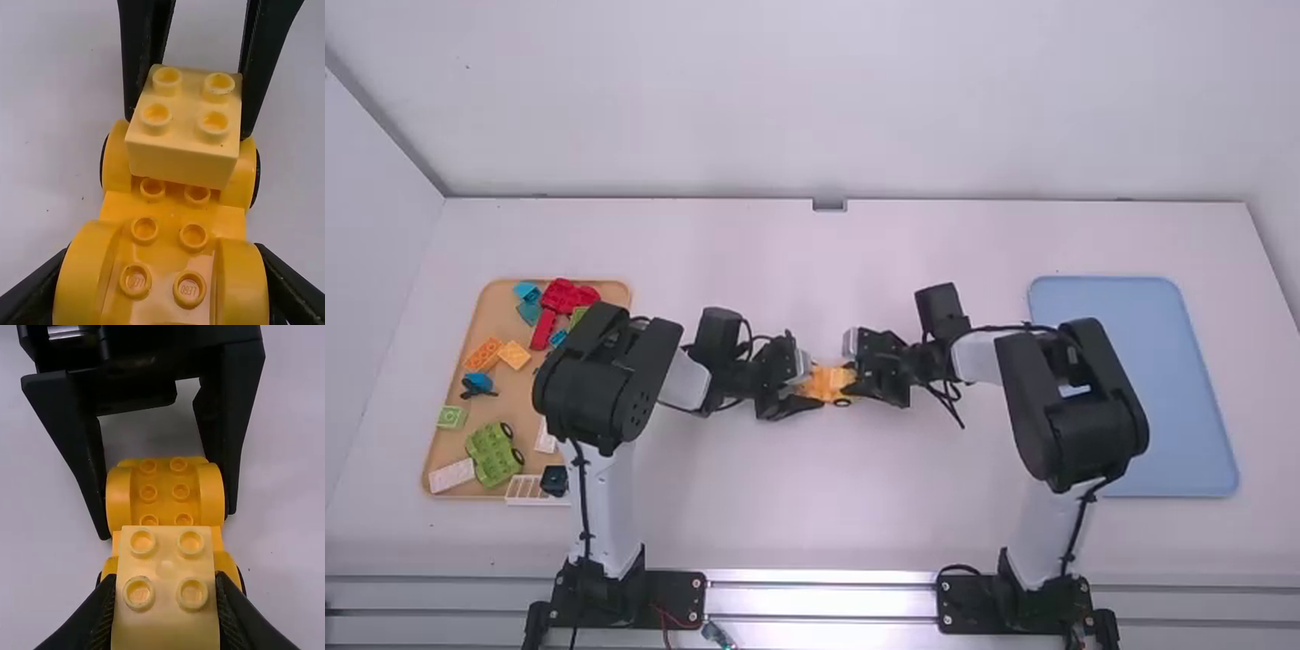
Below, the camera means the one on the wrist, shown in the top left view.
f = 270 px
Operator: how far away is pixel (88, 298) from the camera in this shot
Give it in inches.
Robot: 2.6 inches.
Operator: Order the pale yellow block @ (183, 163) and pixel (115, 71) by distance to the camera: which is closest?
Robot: The pale yellow block @ (183, 163).
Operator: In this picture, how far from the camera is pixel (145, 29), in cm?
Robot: 8.1 centimetres.
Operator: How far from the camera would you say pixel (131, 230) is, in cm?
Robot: 8.5 centimetres.
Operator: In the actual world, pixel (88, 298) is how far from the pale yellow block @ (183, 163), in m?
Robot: 0.044 metres.
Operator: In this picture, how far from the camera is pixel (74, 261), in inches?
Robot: 2.7 inches.
